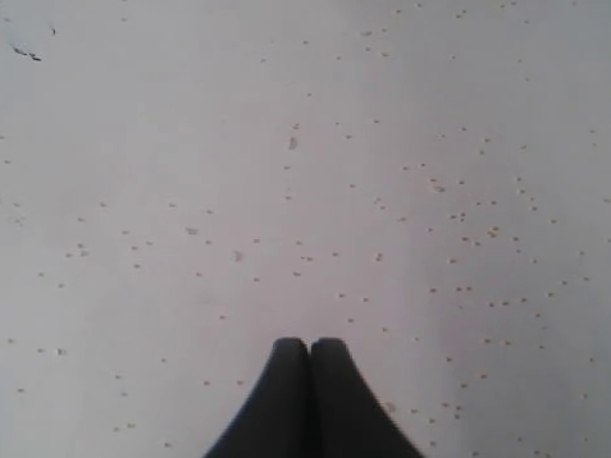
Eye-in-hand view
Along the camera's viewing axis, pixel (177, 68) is 29.9 cm out.
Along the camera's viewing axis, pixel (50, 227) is 27.5 cm out.
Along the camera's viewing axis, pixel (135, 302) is 27.0 cm out.
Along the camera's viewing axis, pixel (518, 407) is 27.2 cm out.
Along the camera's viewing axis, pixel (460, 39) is 31.5 cm out.
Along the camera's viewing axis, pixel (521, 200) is 29.6 cm out.
